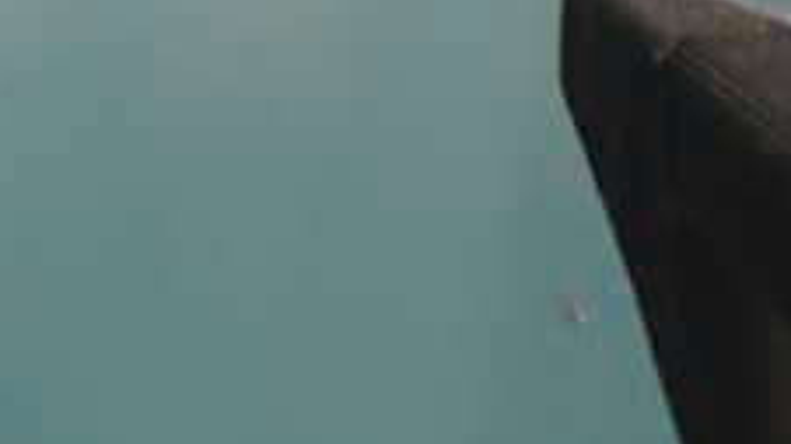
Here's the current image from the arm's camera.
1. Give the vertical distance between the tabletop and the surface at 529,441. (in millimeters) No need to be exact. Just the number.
0
